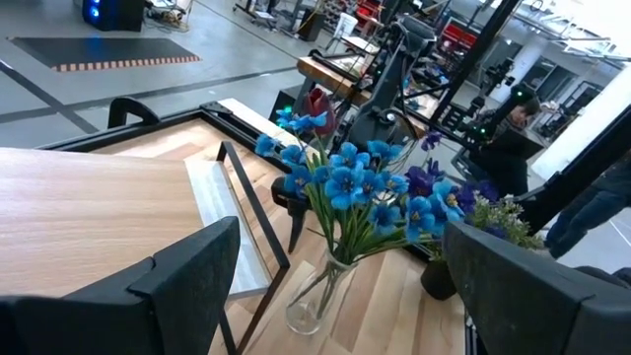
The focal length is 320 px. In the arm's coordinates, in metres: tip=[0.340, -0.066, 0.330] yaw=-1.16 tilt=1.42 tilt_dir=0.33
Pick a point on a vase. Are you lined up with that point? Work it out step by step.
Vase: at (308, 309)
Spot straight below the gripper: below the picture
Error right in the picture ≈ 0.124 m
Error up in the picture ≈ 0.234 m
Picture right, in the arm's axes = (cos(yaw), sin(yaw)) = (cos(-1.16), sin(-1.16)) = (0.399, -0.917)
Picture up, in the arm's axes = (-sin(yaw), cos(yaw)) = (0.917, 0.399)
Move = error right × picture right + error up × picture up = 0.124 × (0.399, -0.917) + 0.234 × (0.917, 0.399) = (0.264, -0.020) m
New position = tip + move = (0.340, -0.066) + (0.264, -0.020) = (0.604, -0.086) m
Length of the move = √(0.264² + (-0.020)²) = 0.265 m
Lined up (within 0.02 m)? 0.265 ≥ 0.02, so no
